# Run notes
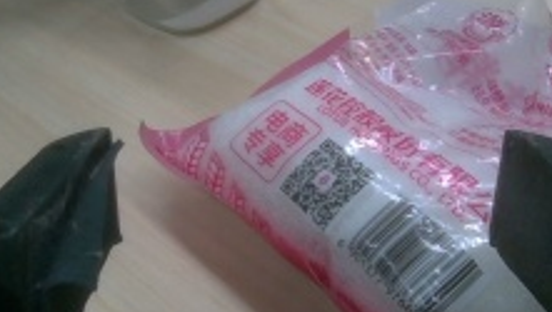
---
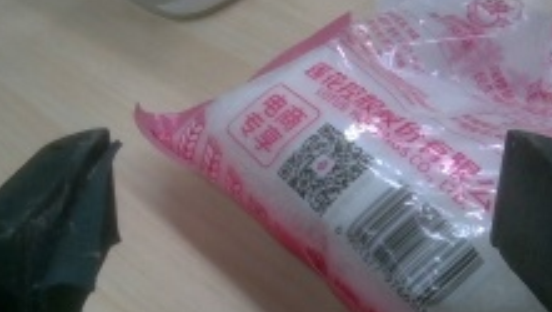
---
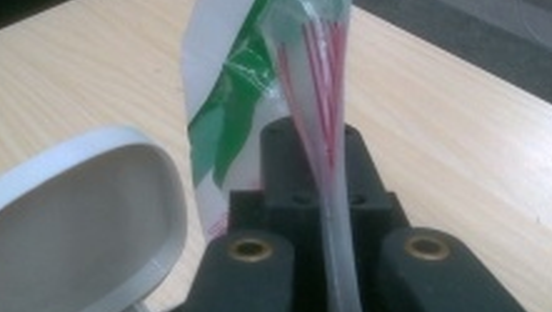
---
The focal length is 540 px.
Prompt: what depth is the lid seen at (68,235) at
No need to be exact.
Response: The camera sees the lid seen at (68,235) at a depth of 17 centimeters.

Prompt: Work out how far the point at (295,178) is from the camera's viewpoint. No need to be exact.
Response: The scene depth at the point at (295,178) is 9 centimeters.

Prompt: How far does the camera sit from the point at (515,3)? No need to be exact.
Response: The estimated depth of the point at (515,3) from the camera is 182 centimeters.

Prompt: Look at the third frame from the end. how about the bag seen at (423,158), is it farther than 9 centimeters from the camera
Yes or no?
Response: Yes.

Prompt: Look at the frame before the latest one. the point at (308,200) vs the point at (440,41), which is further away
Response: Of the point at (308,200) and the point at (440,41), the one with the larger depth is the point at (440,41).

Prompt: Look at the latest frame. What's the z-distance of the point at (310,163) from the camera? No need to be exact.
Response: Looking through the camera, the point at (310,163) is about 9 centimeters away.

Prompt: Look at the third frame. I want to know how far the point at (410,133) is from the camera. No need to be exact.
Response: The estimated depth of the point at (410,133) from the camera is 42 centimeters.

